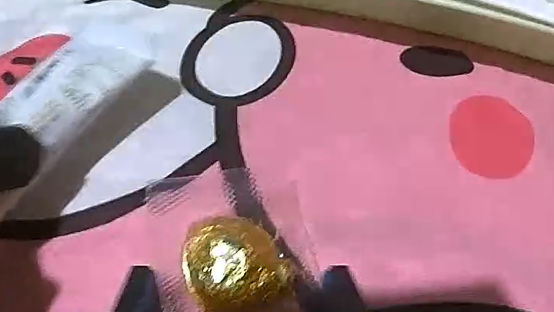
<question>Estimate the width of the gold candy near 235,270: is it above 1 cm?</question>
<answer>yes</answer>
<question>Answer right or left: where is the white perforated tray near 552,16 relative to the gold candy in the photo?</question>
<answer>right</answer>
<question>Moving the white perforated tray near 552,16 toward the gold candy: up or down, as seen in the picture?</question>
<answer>down</answer>
